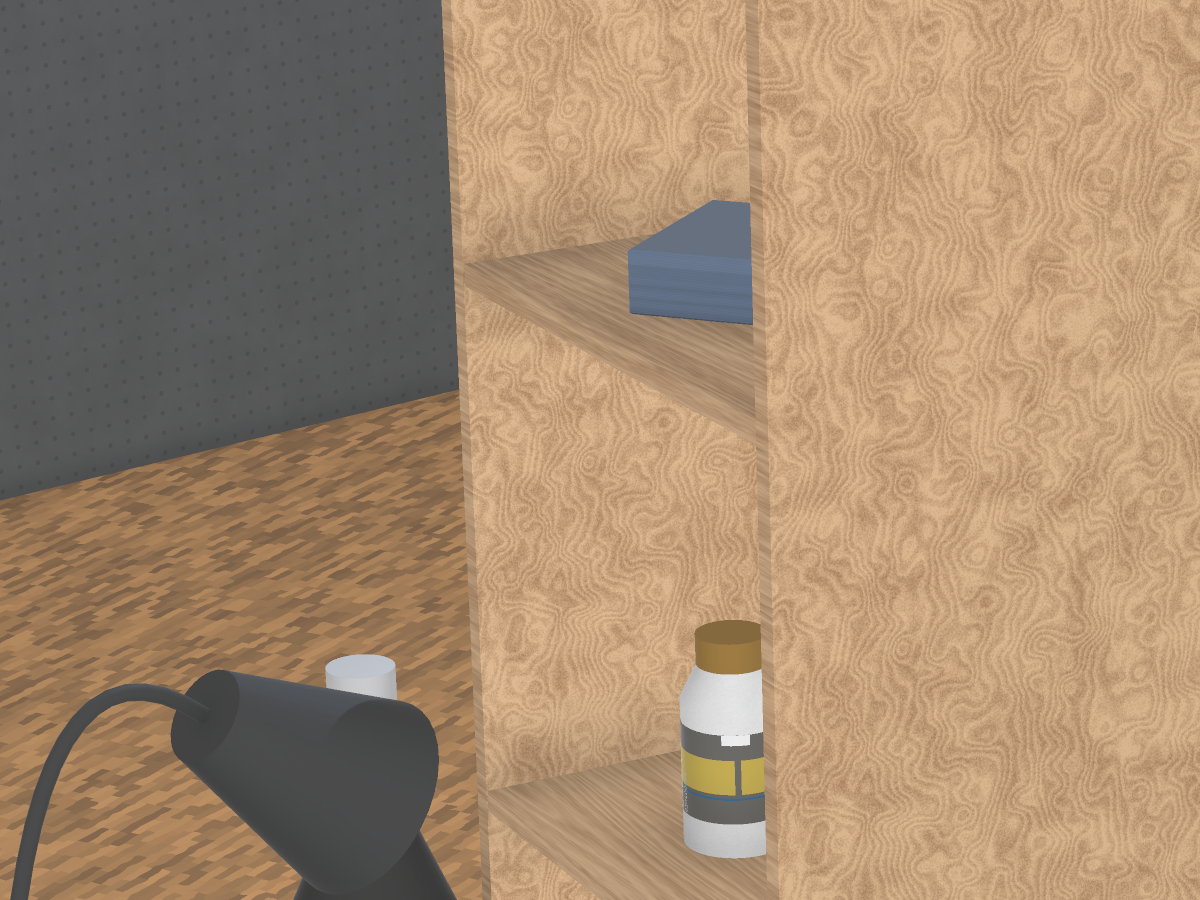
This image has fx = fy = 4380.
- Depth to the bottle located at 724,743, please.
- 5.9 ft.
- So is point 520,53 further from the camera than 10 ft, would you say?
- No.
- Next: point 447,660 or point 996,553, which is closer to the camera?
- Point 996,553.
